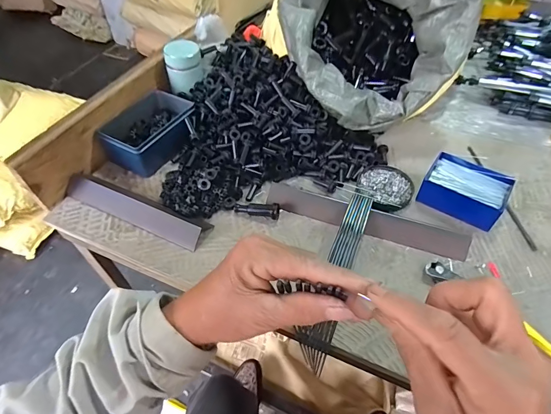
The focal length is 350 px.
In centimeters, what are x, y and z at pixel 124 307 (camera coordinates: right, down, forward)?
(-11.3, 7.5, 26.3)

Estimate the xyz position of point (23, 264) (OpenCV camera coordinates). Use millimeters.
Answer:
(-1070, 243, 1487)

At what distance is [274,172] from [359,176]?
136mm

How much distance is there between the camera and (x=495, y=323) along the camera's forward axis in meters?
0.172

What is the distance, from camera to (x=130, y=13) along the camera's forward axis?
2.441 meters

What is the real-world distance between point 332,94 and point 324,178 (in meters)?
0.138

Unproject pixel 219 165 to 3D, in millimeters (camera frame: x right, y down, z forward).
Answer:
(-88, -66, 552)

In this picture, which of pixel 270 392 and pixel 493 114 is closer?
pixel 493 114

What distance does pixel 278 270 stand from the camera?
21.1cm

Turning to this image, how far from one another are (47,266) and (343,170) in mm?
1414

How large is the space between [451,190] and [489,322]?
0.384 meters

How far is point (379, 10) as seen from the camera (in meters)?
0.681

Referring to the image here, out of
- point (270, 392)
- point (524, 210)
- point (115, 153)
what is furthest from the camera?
point (270, 392)

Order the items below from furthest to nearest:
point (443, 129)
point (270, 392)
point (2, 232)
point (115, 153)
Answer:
point (2, 232)
point (270, 392)
point (443, 129)
point (115, 153)

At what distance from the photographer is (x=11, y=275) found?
57.48 inches

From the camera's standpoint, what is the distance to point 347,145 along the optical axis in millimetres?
591

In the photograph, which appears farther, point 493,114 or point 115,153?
point 493,114

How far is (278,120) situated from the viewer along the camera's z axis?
0.575 meters

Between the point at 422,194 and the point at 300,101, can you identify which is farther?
the point at 300,101

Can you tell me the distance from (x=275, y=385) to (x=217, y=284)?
87.3 cm

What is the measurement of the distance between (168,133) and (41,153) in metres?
0.182

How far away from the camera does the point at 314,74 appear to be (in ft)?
1.828

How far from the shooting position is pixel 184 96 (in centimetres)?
66.8
